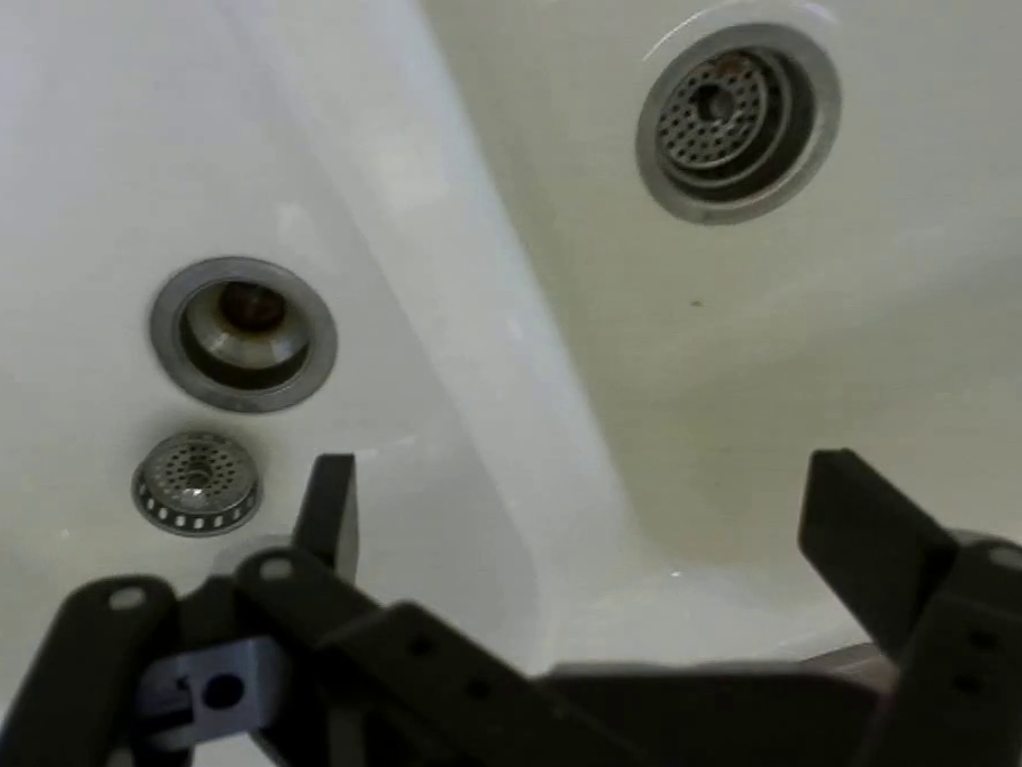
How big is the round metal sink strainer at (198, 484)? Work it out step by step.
Physical size ≈ 8.3 cm
Endpoints: (132, 484), (259, 484)
Size in the image = 259 − 132 = 127 px
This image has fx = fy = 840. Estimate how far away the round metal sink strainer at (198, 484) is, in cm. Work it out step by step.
Distance from the camera = focal length × physical size / size in the image = 840 × 8.3 / 127 = 54.9 cm
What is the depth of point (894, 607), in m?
0.130
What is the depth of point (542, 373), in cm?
34.7
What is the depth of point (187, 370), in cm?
53.6
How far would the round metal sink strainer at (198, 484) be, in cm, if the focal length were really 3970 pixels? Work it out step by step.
Distance from the camera = focal length × physical size / size in the image = 3970 × 8.3 / 127 = 259.5 cm
